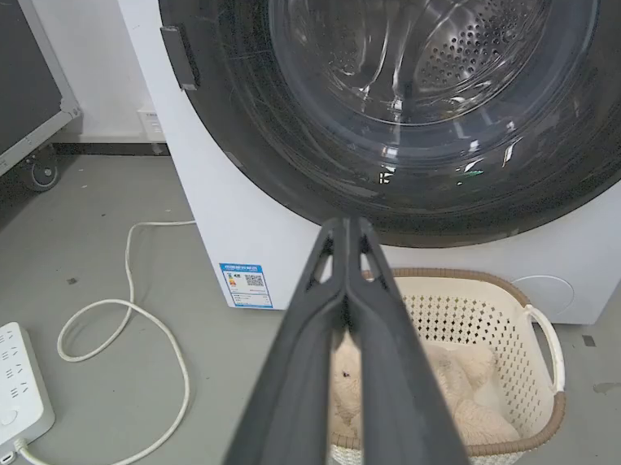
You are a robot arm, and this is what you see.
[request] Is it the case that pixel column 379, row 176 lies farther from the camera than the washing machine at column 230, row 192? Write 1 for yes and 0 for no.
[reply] 0
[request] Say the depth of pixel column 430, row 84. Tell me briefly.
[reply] 43.1 cm from the camera.
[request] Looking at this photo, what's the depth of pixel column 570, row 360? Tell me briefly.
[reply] 59.3 cm from the camera.
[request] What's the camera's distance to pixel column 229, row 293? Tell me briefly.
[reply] 69.9 cm.
